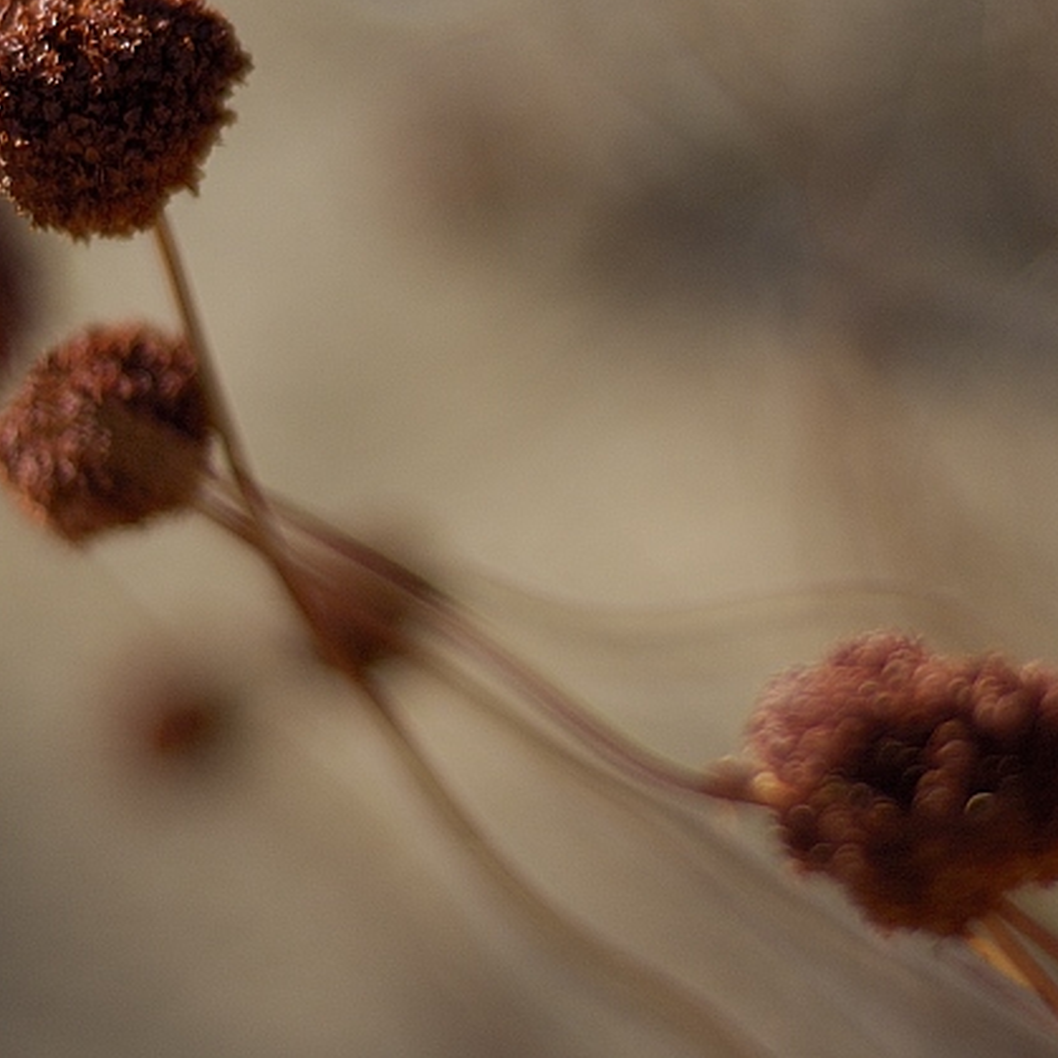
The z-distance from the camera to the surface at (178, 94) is 4.5 inches.
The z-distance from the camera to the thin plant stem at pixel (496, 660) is 5.6 inches.
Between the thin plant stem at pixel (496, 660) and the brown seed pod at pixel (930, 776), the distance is 1.5 inches.
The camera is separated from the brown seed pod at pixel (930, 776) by 4.2 inches.
